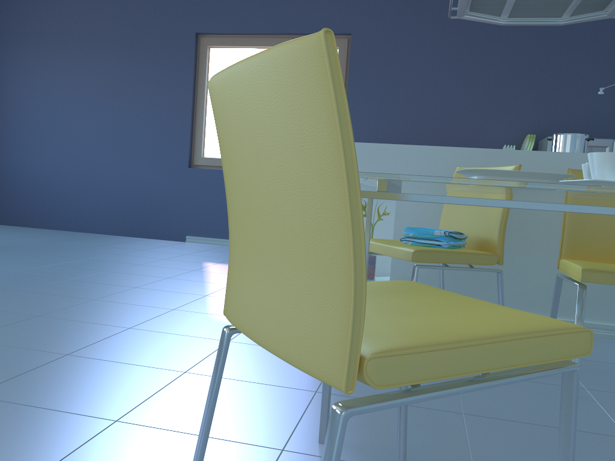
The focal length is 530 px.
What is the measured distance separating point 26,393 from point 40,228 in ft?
15.1

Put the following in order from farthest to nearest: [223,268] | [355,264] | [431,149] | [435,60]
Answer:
[435,60] → [223,268] → [431,149] → [355,264]

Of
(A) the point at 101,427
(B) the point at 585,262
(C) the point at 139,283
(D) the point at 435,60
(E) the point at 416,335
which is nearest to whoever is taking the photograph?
(E) the point at 416,335

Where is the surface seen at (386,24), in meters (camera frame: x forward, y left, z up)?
(4.61, -0.68, 1.79)

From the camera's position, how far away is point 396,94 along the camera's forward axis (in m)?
4.62

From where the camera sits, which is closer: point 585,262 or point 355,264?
point 355,264

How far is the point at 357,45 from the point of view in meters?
4.68

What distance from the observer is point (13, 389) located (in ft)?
4.38

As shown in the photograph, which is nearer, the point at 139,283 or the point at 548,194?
the point at 548,194

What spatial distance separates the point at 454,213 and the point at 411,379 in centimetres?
165

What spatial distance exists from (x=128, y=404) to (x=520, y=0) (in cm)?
253

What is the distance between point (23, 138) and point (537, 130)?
194 inches

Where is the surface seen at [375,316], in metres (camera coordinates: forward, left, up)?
(0.75, -0.10, -0.12)

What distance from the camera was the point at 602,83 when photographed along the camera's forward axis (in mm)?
4270

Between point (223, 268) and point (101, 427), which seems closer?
point (101, 427)

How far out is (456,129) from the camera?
453 centimetres

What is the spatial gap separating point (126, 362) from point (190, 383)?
0.84ft

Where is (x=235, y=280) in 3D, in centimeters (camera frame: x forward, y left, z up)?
(80, 11, -7)

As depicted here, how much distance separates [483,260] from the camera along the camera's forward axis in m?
1.88

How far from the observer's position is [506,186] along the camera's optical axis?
40.4 inches

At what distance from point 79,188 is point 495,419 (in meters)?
4.93

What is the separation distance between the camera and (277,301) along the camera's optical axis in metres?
0.66

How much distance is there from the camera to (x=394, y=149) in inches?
98.0
